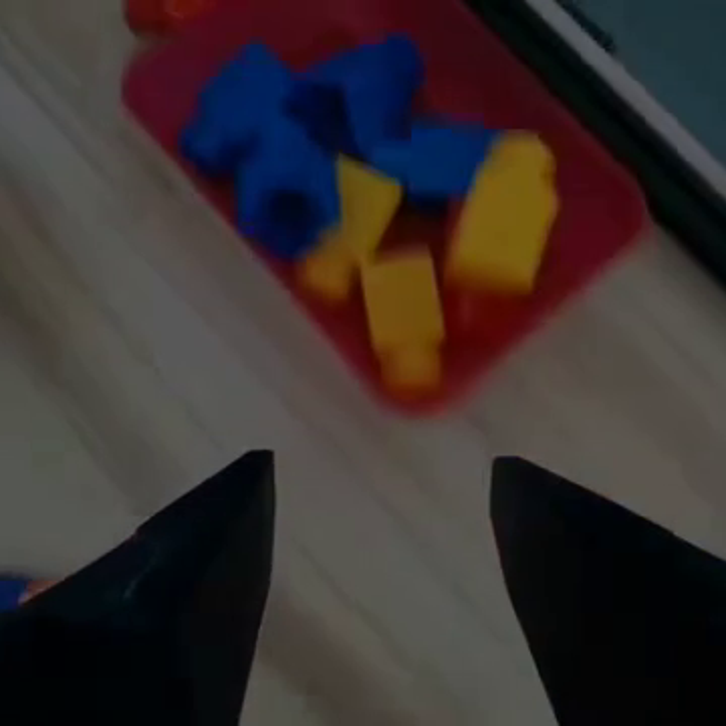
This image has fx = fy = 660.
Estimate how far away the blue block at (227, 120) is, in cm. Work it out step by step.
Physical size ≈ 5.9 cm
Endpoints: (195, 163), (275, 57)
Size in the image = sqrt((275 - 195)^2 + (163 - 57)^2) = 133 px
Distance = focal length * physical size / size in the image = 660 * 5.9 / 133 = 29.3 cm
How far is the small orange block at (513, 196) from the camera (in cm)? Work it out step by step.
Physical size ≈ 6.3 cm
Endpoints: (482, 291), (534, 136)
Size in the image = sqrt((534 - 482)^2 + (291 - 136)^2) = 163 px
Distance = focal length * physical size / size in the image = 660 * 6.3 / 163 = 25.5 cm
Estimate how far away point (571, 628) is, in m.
0.08
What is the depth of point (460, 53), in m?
0.27
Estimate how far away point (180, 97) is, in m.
0.29
